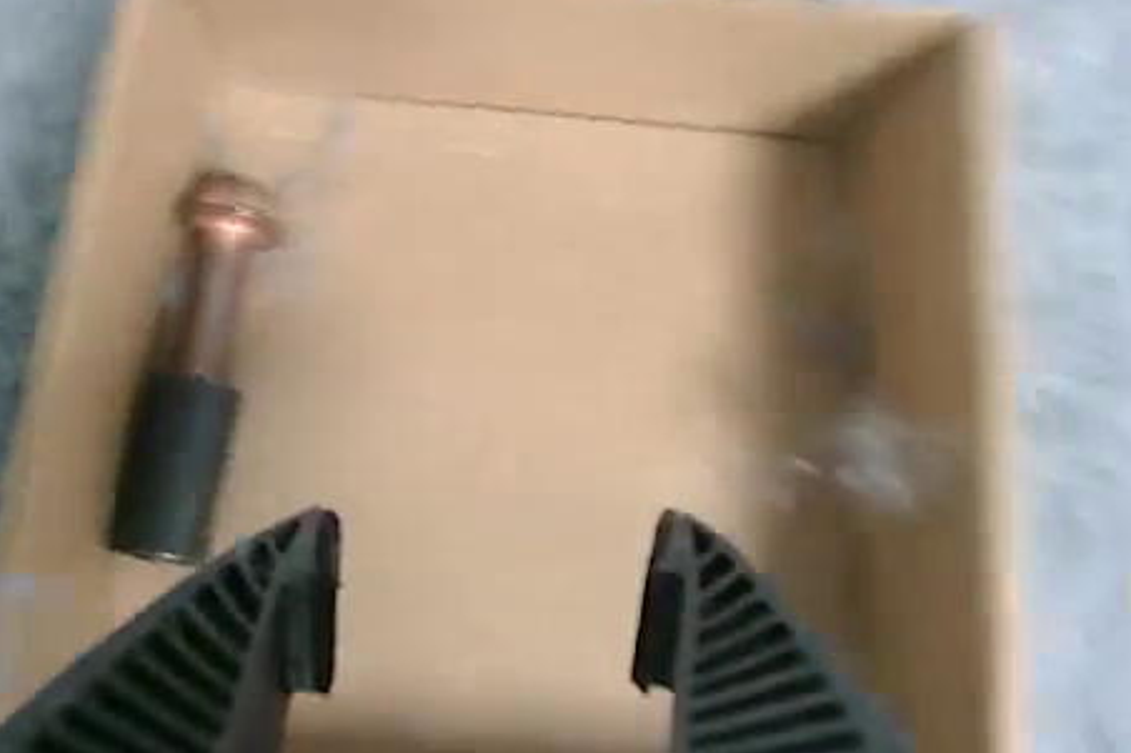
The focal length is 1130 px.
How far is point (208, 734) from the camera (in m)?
0.095
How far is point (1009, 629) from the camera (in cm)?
17.3
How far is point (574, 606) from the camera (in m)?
0.221
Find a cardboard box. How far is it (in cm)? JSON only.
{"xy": [626, 233], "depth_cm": 24.3}
